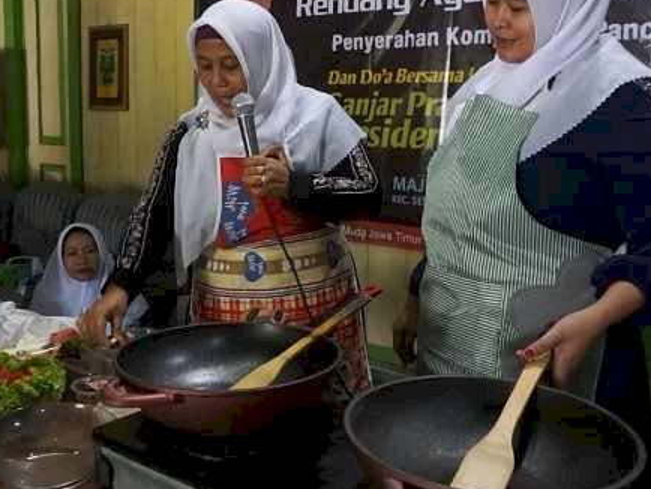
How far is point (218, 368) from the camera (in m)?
0.89
